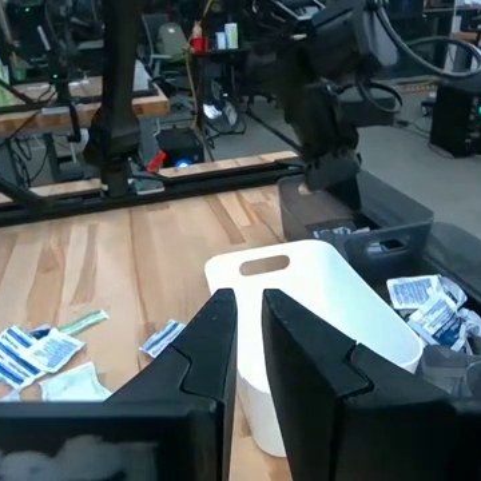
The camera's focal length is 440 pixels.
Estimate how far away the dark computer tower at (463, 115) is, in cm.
293.1
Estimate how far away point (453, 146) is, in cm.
310.9
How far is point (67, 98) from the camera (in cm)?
163.9
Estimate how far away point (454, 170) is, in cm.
290.1
